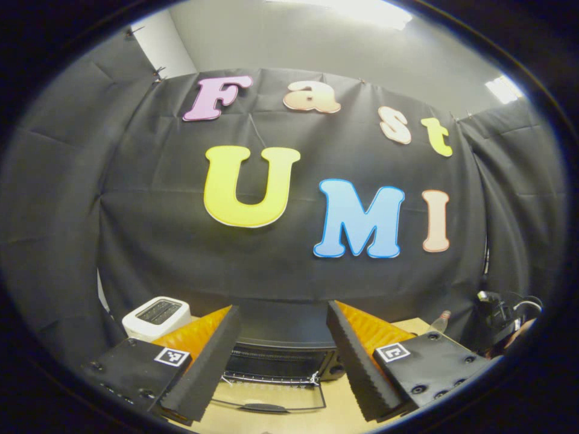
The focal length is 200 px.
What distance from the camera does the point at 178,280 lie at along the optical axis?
23.99 inches

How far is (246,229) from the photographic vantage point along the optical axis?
644 millimetres

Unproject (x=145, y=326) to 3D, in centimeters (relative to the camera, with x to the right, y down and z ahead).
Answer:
(-34.7, 30.5, 29.6)

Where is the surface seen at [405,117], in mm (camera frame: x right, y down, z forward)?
(608, -584, 732)

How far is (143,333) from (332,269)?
2.097ft

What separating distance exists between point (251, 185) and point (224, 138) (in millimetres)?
256

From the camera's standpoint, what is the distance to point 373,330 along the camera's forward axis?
91 millimetres

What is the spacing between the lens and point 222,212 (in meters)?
0.635

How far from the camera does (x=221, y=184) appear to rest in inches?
25.51

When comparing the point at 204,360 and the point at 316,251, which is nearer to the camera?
the point at 204,360

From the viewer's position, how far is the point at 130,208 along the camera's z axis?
57.8cm

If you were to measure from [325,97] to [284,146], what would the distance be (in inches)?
14.58

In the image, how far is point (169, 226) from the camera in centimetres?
61.1

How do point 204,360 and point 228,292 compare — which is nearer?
point 204,360

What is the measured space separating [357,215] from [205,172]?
0.590 metres

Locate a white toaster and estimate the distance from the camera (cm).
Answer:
(157,316), 36.1 cm

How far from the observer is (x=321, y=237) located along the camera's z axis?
0.665 meters

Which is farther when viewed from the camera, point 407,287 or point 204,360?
point 407,287
